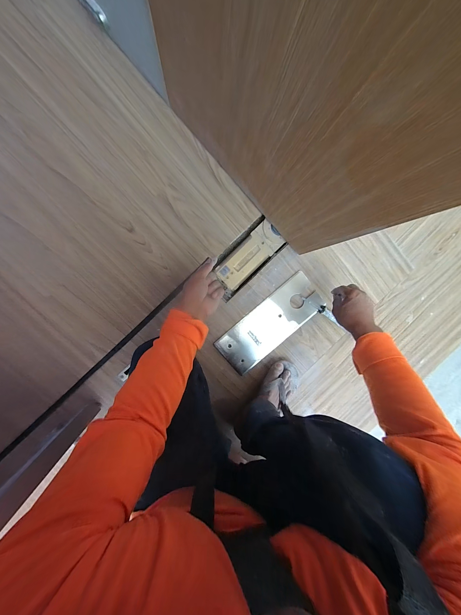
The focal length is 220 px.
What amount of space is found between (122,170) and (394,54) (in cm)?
56.1

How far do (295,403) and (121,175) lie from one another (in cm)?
78.4

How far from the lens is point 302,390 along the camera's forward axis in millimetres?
659

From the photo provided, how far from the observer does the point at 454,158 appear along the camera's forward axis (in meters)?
0.20

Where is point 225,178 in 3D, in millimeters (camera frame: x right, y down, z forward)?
(-13, -333, 568)

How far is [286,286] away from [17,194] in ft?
2.36

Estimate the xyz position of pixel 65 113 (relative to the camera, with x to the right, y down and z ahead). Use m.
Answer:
(-0.388, -0.456, 0.516)

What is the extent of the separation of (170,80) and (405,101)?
47.1 centimetres

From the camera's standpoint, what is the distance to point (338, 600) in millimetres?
194

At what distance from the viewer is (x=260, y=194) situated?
1.699ft

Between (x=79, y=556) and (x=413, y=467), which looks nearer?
(x=79, y=556)

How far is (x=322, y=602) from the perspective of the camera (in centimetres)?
19.5

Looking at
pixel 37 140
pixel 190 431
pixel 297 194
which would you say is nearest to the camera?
pixel 297 194

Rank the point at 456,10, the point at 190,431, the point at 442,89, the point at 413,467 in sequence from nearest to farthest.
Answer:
the point at 456,10 < the point at 442,89 < the point at 413,467 < the point at 190,431

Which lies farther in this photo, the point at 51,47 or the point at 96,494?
the point at 51,47

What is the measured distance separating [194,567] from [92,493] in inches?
4.85

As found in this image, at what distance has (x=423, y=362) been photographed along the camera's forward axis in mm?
689

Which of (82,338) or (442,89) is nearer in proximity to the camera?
(442,89)

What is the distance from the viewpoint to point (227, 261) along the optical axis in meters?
0.60

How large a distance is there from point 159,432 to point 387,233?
2.513 feet

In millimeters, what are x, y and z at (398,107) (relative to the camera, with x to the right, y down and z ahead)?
(156, -186, 203)

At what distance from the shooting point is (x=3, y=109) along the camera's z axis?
0.51 m

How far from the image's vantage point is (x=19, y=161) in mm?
525
